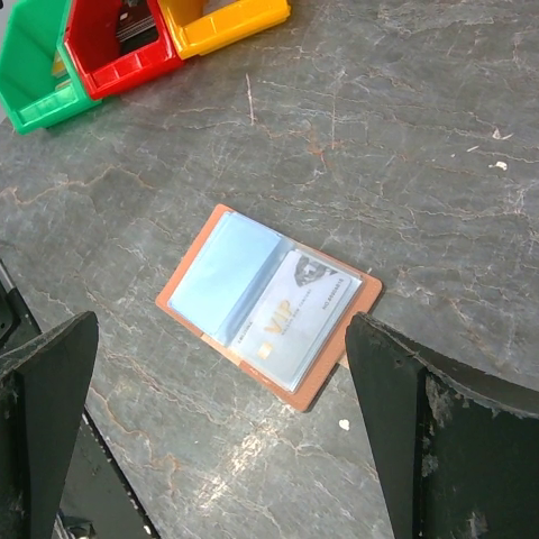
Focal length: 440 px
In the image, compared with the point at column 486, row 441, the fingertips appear higher.
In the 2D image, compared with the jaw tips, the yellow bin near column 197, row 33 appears higher.
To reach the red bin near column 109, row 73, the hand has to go left.
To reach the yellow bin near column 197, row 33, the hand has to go left.
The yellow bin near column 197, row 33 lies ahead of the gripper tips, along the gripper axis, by 38.0 centimeters.
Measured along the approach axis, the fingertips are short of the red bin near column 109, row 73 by 39.5 centimeters.
